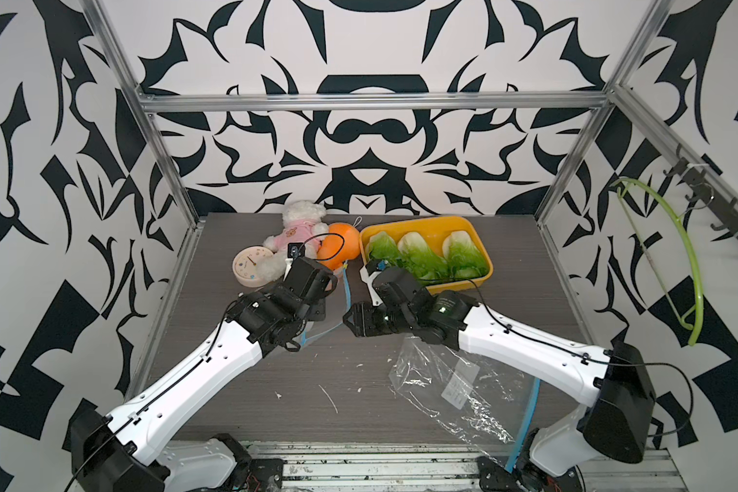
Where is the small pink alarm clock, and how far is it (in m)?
(245, 271), 1.051 m
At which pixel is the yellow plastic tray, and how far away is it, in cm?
(444, 250), 108.2 cm
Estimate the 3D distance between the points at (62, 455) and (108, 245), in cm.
55.3
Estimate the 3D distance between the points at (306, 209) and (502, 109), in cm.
61.7
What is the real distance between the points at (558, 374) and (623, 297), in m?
0.616
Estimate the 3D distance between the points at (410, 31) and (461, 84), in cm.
19.2
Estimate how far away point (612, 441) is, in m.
0.446
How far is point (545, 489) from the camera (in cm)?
66.7
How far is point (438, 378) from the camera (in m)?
0.877
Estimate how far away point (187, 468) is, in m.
0.517
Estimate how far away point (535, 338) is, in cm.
49.5
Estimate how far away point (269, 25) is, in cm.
82.2
